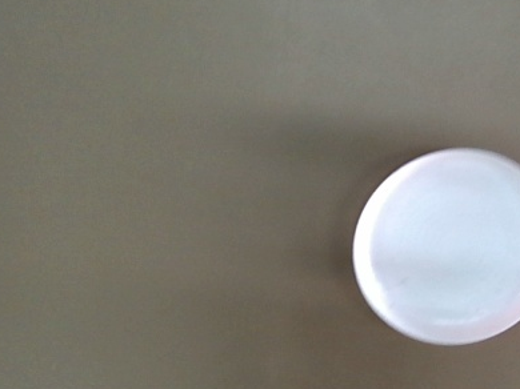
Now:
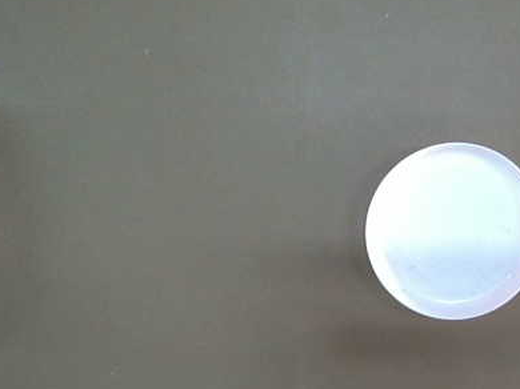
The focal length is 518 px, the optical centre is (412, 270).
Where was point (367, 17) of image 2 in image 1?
out of view
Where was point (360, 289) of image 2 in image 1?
[343, 299]
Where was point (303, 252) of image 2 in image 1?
[280, 254]
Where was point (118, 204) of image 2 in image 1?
[60, 182]
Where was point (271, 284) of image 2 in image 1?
[242, 286]
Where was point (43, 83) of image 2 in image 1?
out of view
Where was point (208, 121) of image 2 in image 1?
[172, 93]
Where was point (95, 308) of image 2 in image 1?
[36, 296]
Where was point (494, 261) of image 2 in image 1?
[496, 282]
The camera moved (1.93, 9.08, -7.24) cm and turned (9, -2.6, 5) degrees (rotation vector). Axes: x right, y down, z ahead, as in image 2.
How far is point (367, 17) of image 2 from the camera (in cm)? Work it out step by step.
Match in image 1: out of view, so can't triangulate
Depth ≈ 50.7 cm
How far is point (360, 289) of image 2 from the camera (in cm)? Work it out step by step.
Match in image 1: (343, 299)
Lens distortion: small
Without the rotation = (343, 299) rotated by (-9, 2.6, -5) degrees = (372, 387)
Disparity in y = 387 - 289 = 98 px
Pixels from centre = 387 - 270 = 117 px
Depth = (focal length × move down - pixels from centre × move ahead) / disparity = (518 × 9.08 - 117 × (-7.24)) / 98 = (4703.44 - (-847.08)) / 98 = 5550.52 / 98 = 56.6 cm
